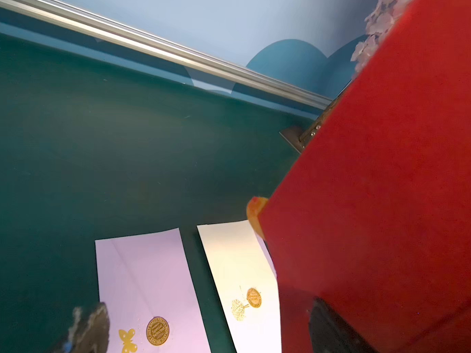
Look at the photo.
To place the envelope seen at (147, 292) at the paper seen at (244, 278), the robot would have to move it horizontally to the right in the image.
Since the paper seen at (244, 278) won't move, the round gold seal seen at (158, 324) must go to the right in the image to meet it.
